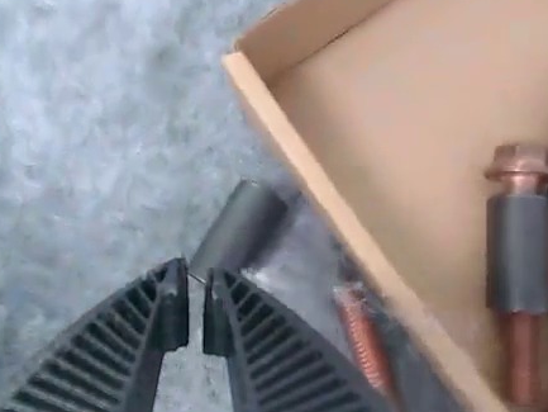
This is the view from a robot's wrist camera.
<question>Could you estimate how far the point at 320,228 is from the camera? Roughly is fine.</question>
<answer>Close to 7in.</answer>
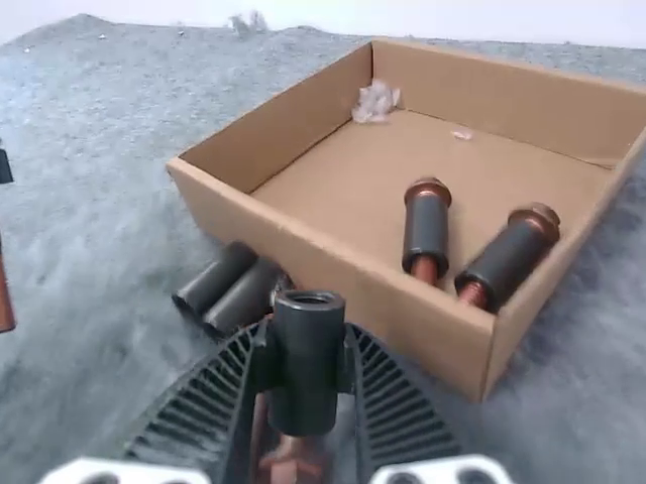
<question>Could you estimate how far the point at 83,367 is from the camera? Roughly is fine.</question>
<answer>Close to 7in.</answer>
